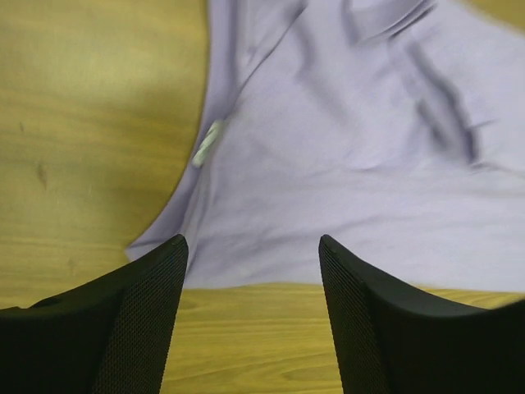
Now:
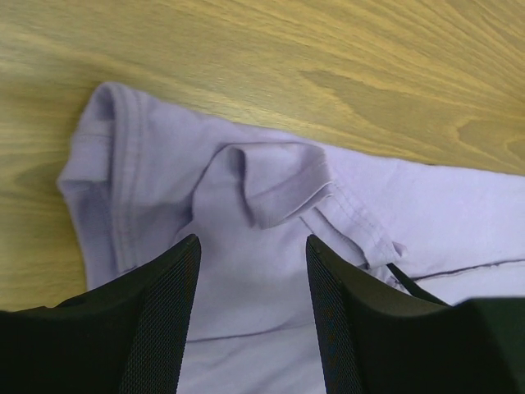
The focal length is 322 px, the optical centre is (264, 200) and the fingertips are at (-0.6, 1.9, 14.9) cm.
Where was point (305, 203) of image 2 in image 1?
[404, 18]
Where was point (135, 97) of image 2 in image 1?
out of view
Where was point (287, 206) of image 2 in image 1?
[385, 19]
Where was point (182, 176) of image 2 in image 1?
out of view
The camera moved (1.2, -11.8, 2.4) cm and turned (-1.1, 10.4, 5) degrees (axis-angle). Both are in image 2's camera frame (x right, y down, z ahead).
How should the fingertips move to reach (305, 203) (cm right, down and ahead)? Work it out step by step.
Match in image 1: (404, 18)
Lens distortion: small
Without the rotation = (404, 18) rotated by (1.1, -10.4, -5) degrees = (325, 11)
Parallax in y = 11 − 203 = -192 px
Pixels from centre = 11 − 200 = -189 px
Depth = (focal length × move down − pixels from centre × move ahead) / parallax = (322 × (-11.8) − (-189) × 2.4) / (-192) = (-3799.6 − (-453.6)) / (-192) = -3346 / (-192) = 17.4 cm
Right of the camera = (x − centre x) × depth / focal length = (305 − 264) × 17.4 / 322 = 2.2 cm
Down from the camera = (y − centre y) × depth / focal length = (203 − 200) × 17.4 / 322 = 0.2 cm
From the fingertips = (right, down, depth) − fingertips = (2.2, 0.2, 17.4) − (-0.6, 1.9, 14.9) = (2.8, -1.7, 2.5) cm
If I closed now, would that point be between the fingertips? no
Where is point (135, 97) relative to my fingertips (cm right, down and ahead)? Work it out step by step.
Match in image 1: out of view, so can't triangulate
Depth by eye ≈ 14.0 cm
Right of the camera = (x − centre x) × depth / focal length = (135 − 264) × 14.0 / 322 = -5.6 cm
Down from the camera = (y − centre y) × depth / focal length = (97 − 200) × 14.0 / 322 = -4.5 cm
From the fingertips = (right, down, depth) − fingertips = (-5.6, -4.5, 14.0) − (-0.6, 1.9, 14.9) = (-5.0, -6.4, -0.9) cm
If I closed now, would that point be between the fingertips? no
